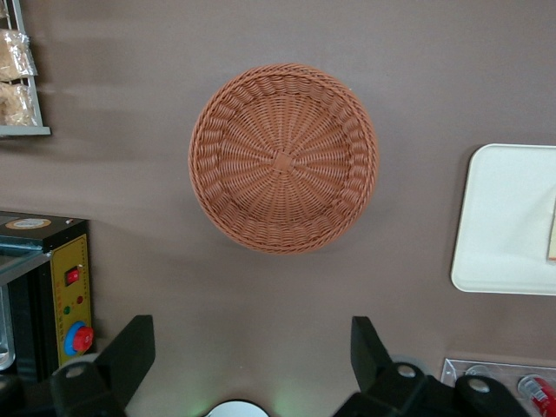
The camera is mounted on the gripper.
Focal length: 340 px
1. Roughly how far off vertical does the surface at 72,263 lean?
3 deg
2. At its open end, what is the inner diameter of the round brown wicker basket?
27.3 cm
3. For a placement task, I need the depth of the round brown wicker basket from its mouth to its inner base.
4.7 cm
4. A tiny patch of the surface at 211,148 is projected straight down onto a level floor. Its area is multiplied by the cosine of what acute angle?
55 deg
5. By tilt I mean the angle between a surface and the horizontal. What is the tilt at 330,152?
2 deg
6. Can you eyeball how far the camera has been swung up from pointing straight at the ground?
13 deg
